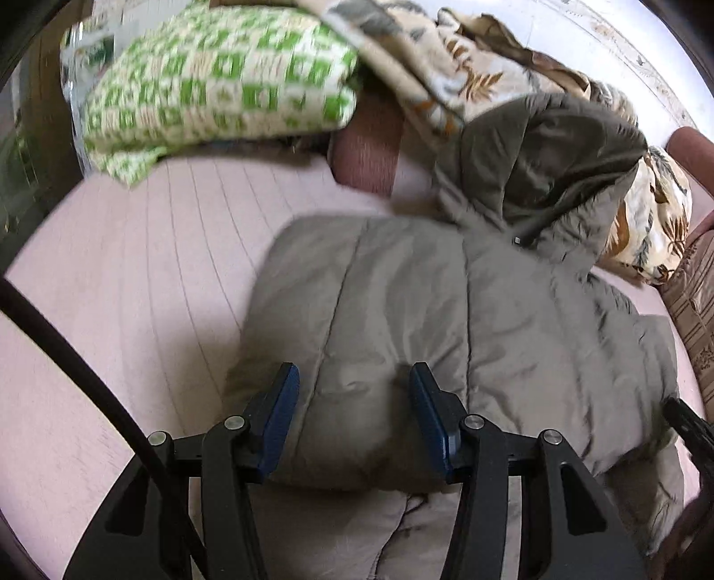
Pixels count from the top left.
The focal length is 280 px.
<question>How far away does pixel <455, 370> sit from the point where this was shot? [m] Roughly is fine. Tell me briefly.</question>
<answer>Measured from the camera, pixel <455, 370> is 0.13 metres away.</answer>
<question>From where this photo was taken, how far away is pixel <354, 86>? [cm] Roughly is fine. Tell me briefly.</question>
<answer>From the viewpoint of this photo, pixel <354, 86> is 27 centimetres away.</answer>
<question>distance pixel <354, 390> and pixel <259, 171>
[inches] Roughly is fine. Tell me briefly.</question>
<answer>The segment joining pixel <354, 390> and pixel <259, 171> has a length of 13 inches.</answer>
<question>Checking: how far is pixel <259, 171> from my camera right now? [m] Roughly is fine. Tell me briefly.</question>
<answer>From the lens, pixel <259, 171> is about 0.33 metres away.</answer>
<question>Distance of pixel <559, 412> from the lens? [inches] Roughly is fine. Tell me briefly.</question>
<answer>From the viewpoint of this photo, pixel <559, 412> is 4 inches away.</answer>
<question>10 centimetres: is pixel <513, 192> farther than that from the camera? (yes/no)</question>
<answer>yes</answer>
